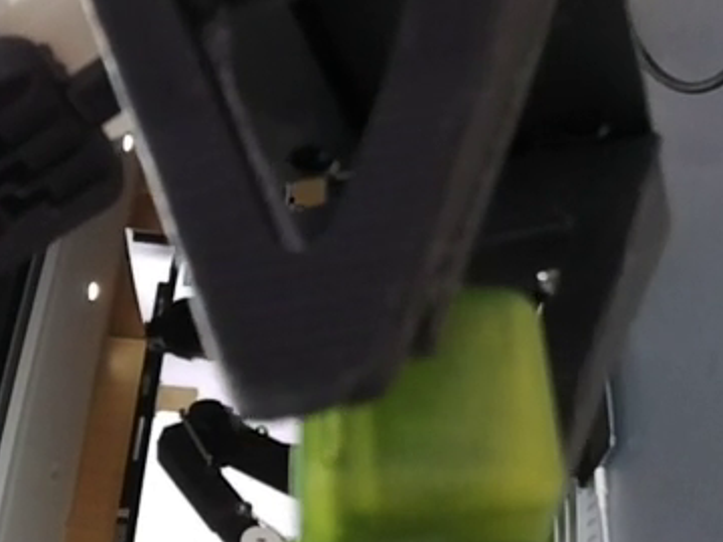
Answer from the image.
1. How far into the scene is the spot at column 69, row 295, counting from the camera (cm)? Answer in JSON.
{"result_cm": 568.2}
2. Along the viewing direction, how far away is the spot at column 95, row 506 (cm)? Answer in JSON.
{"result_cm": 543.3}
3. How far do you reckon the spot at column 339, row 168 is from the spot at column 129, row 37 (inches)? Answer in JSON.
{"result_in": 2.8}
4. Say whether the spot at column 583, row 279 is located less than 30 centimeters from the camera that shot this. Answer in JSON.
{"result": true}
